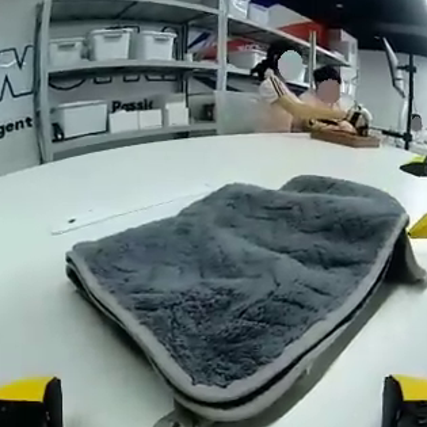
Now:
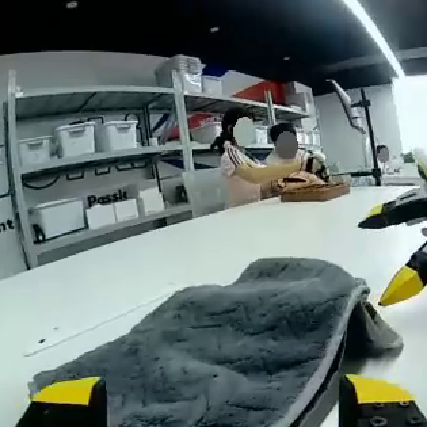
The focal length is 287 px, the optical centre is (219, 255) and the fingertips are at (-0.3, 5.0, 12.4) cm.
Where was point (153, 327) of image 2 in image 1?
[205, 211]
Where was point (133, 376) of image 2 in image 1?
[187, 252]
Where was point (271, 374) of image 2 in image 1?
[327, 268]
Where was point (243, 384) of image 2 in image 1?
[304, 270]
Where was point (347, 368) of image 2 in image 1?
[383, 285]
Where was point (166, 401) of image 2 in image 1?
[226, 277]
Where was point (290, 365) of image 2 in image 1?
[345, 264]
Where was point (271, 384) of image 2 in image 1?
[329, 275]
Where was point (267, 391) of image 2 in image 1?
[329, 279]
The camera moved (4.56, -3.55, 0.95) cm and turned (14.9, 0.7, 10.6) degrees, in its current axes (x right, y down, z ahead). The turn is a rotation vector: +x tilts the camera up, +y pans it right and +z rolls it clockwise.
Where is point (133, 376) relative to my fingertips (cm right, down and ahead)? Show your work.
Same point in image 1: (187, 252)
Lens distortion: too large to triangulate
Depth ~ 20.5 cm
Right of the camera ~ -6.8 cm
Down from the camera ~ 9.5 cm
From the fingertips = (right, down, depth) - fingertips = (-6.8, 9.5, 20.5) - (-0.3, 5.0, 12.4) = (-6.5, 4.5, 8.1) cm
Between the fingers? no
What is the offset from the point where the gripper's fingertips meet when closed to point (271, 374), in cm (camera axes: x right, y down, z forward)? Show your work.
Same point in image 1: (327, 268)
Lens distortion: noticeable, but triangulation still works here
Corrected for the turn = (327, 268) rotated by (-14.9, -0.7, -10.6) degrees = (335, 324)
Parallax in x = 335 - 271 = 64 px
Pixels from centre = 335 - 219 = 116 px
Depth = (focal length * move right - pixels from centre * move ahead) / parallax = (287 * 4.56 - 116 * 0.95) / 64 = (1308.72 - 110.2) / 64 = 1198.52 / 64 = 18.7 cm
Right of the camera ~ 3.7 cm
Down from the camera ~ 8.4 cm
From the fingertips = (right, down, depth) - fingertips = (3.7, 8.4, 18.7) - (-0.3, 5.0, 12.4) = (4.0, 3.4, 6.3) cm
Between the fingers? no
